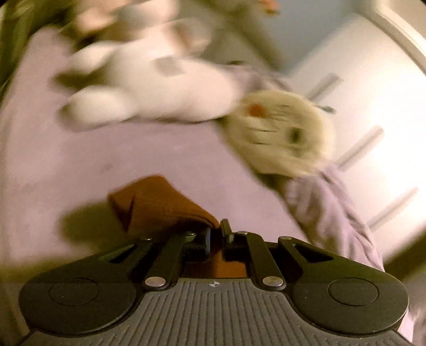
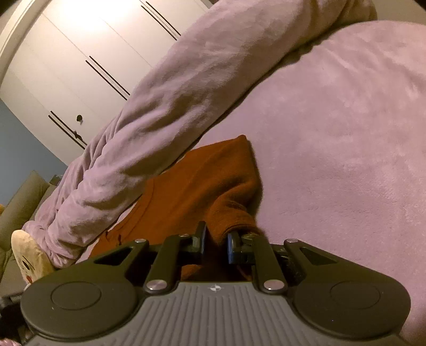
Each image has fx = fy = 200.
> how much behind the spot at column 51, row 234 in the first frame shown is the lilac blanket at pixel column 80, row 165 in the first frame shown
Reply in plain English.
The front-to-back separation from the spot at column 51, row 234 in the first frame shown back to the lilac blanket at pixel column 80, row 165 in the first frame shown is 64 mm.
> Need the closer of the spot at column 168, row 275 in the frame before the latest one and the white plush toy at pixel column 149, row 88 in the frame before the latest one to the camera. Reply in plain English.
Depth-wise, of the spot at column 168, row 275 in the frame before the latest one and the white plush toy at pixel column 149, row 88 in the frame before the latest one, the nearer is the spot at column 168, row 275 in the frame before the latest one.
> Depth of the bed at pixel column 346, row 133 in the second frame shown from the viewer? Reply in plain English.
The z-distance from the camera to the bed at pixel column 346, row 133 in the second frame shown is 151 mm.
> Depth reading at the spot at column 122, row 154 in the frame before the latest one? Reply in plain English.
From the look of it, the spot at column 122, row 154 in the frame before the latest one is 261 mm from the camera.
